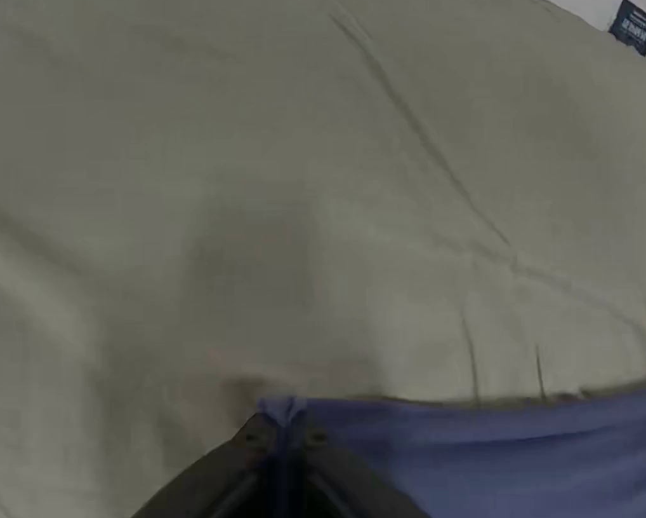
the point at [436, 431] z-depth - 13 centimetres.
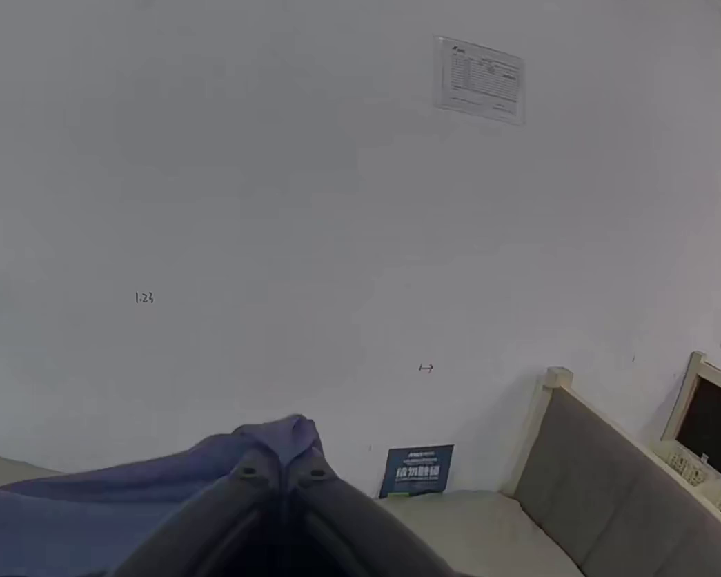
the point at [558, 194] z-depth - 86 centimetres.
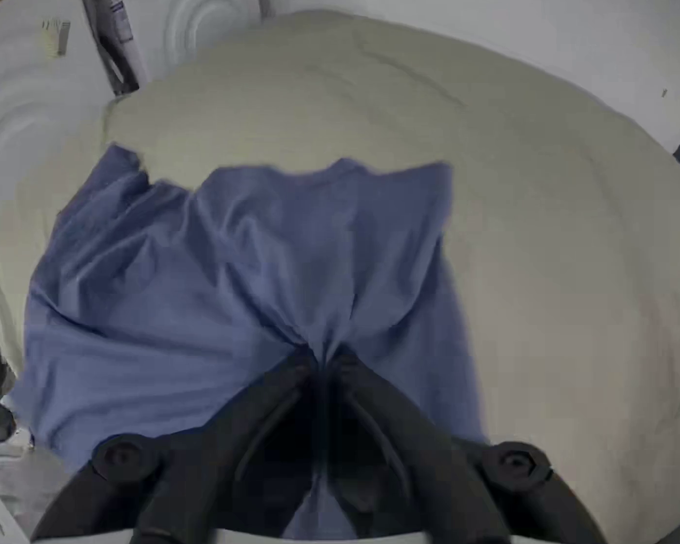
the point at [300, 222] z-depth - 20 centimetres.
